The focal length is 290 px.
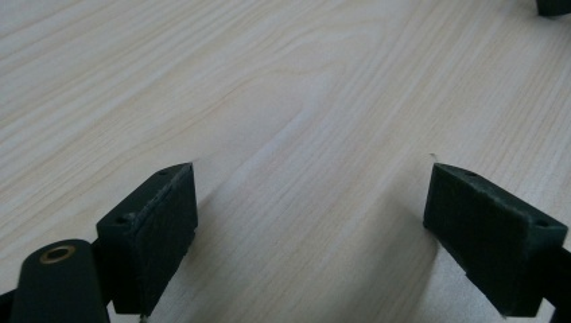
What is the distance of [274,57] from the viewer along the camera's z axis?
0.138 metres

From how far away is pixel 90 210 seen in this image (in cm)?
10.4

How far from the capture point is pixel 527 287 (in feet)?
0.201

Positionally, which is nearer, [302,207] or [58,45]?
[302,207]

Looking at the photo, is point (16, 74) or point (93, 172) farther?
point (16, 74)

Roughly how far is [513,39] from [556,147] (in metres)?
0.062

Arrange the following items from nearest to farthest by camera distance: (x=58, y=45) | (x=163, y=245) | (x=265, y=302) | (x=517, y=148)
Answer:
(x=163, y=245), (x=265, y=302), (x=517, y=148), (x=58, y=45)

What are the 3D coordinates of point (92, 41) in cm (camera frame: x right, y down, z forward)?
(-9.5, -6.0, 14.3)

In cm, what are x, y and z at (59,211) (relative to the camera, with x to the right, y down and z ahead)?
(-8.1, 1.8, 10.4)

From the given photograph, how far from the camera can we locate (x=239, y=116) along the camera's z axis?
0.401 feet

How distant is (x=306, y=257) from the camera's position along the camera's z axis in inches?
3.81

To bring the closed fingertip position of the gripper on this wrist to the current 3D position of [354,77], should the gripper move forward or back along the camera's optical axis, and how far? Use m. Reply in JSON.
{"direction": "forward", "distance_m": 0.019}

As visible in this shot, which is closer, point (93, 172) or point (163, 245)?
point (163, 245)

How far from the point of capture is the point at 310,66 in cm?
13.5

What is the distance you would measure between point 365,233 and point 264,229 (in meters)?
0.035

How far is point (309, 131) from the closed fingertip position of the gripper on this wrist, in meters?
0.021

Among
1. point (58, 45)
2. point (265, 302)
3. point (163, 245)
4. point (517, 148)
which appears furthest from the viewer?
point (58, 45)

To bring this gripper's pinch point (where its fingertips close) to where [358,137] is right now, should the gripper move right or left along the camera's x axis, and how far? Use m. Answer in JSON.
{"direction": "right", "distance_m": 0.020}

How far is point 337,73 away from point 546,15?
0.117 metres

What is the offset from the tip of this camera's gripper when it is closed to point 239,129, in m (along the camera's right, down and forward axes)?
(-0.029, -0.020, 0.006)

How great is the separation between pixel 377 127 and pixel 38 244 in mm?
131

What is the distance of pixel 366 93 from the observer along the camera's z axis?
0.128 meters

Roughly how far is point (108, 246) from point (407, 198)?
3.67 inches

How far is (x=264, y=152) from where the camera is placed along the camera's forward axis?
0.375 ft

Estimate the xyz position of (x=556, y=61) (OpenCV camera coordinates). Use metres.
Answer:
(0.127, -0.047, 0.136)

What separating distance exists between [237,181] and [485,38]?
0.140 metres

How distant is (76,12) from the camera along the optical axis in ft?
0.500
